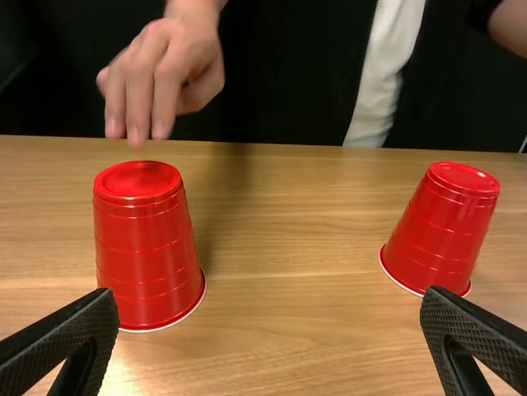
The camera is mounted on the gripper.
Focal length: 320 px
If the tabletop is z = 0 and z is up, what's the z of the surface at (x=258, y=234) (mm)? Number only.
0

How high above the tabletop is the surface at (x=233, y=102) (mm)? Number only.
59

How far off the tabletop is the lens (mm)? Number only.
230

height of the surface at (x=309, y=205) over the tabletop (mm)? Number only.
0

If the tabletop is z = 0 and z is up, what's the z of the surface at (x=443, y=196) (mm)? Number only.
96

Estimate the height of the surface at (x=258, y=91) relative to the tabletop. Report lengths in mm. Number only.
82

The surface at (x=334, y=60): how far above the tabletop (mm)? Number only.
151

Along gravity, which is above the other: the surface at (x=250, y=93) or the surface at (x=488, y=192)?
surface at (x=488, y=192)

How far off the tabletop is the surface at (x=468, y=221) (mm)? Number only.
79

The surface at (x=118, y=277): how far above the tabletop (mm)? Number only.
45

